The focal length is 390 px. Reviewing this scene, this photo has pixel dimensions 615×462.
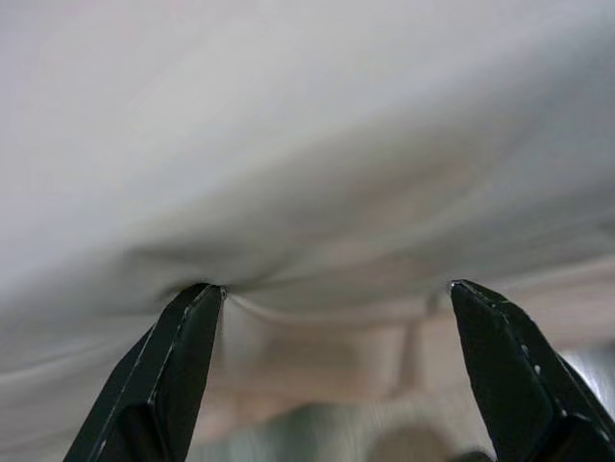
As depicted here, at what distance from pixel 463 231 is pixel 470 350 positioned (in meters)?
0.032

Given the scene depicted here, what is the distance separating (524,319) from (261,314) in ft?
0.222

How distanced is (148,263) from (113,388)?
3.2 centimetres

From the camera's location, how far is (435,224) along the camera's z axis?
87 millimetres

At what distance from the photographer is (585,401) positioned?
66 millimetres

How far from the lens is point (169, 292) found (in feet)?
0.300

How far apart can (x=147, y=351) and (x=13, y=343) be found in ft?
0.106

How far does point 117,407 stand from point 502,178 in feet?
0.270

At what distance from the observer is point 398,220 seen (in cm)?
8.3

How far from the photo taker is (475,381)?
103mm

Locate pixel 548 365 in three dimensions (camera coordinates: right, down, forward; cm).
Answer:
(4.5, 2.6, 7.4)

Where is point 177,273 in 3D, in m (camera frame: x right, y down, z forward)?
(-0.031, 0.010, 0.092)

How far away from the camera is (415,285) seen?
11.6 cm

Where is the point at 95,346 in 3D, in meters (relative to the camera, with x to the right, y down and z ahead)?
(-0.054, 0.029, 0.097)

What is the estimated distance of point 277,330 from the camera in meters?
0.126

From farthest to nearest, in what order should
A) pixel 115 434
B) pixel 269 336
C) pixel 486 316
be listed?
pixel 269 336
pixel 486 316
pixel 115 434

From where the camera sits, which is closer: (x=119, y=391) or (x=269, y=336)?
(x=119, y=391)

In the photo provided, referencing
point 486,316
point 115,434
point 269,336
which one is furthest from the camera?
point 269,336

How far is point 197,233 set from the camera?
9.3 cm

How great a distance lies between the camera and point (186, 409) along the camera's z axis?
91mm

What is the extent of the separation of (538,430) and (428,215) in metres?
0.045

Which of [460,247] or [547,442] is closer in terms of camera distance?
[547,442]

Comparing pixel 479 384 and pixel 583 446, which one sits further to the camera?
pixel 479 384
